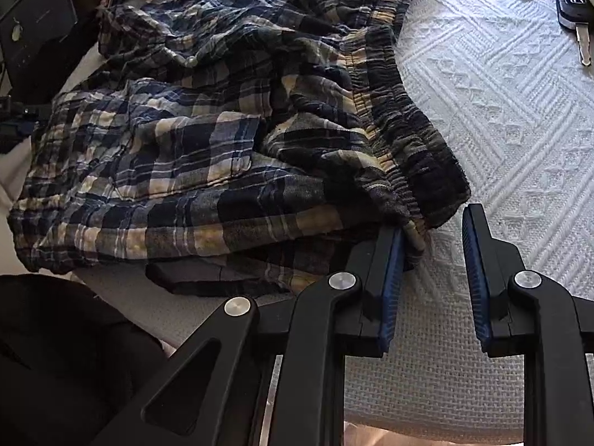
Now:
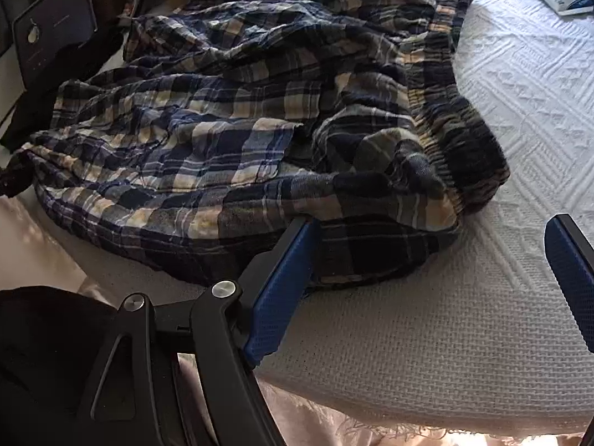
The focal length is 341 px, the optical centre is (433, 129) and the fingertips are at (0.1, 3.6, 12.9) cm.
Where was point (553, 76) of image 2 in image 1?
[498, 64]
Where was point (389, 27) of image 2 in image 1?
[333, 15]
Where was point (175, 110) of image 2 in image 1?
[134, 108]
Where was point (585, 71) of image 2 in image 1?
[534, 58]
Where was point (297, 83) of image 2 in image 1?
[249, 83]
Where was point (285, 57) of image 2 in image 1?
[240, 55]
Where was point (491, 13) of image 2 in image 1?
out of view
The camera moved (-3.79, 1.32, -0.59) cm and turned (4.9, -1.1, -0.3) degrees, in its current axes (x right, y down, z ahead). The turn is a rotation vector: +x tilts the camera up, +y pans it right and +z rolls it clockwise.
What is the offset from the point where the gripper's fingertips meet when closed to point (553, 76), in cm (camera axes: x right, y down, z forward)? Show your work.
Match in image 1: (498, 64)
Lens distortion: too large to triangulate
Estimated depth ≈ 23.0 cm
Right of the camera ≈ 8.6 cm
Down from the camera ≈ -3.7 cm
Offset = (right, down, depth) − fingertips = (8.6, -3.7, 23.0) − (0.1, 3.6, 12.9) = (8.5, -7.3, 10.1) cm
Between the fingers? no
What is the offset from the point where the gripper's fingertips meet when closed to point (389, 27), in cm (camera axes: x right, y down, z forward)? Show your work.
Match in image 1: (333, 15)
Lens distortion: too large to triangulate
Estimated depth ≈ 26.2 cm
Right of the camera ≈ -3.5 cm
Down from the camera ≈ -8.1 cm
Offset = (right, down, depth) − fingertips = (-3.5, -8.1, 26.2) − (0.1, 3.6, 12.9) = (-3.6, -11.7, 13.3) cm
Between the fingers? no
